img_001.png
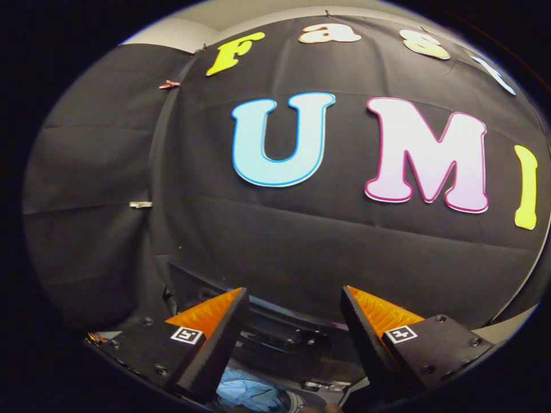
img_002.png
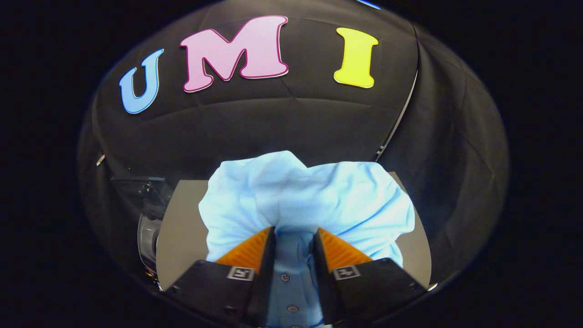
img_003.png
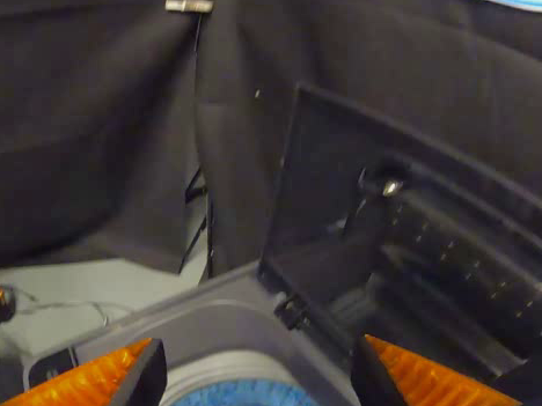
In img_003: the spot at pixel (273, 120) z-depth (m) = 0.837
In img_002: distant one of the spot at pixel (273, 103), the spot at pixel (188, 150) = spot at pixel (188, 150)
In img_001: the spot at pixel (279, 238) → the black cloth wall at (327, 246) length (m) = 0.141
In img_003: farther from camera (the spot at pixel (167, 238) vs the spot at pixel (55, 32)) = spot at pixel (167, 238)
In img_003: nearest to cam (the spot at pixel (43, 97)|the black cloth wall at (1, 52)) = black cloth wall at (1, 52)
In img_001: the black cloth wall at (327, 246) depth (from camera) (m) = 0.472
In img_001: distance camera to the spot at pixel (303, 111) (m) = 0.470
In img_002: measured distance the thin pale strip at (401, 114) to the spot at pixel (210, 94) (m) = 0.766
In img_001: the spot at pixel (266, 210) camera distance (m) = 0.547
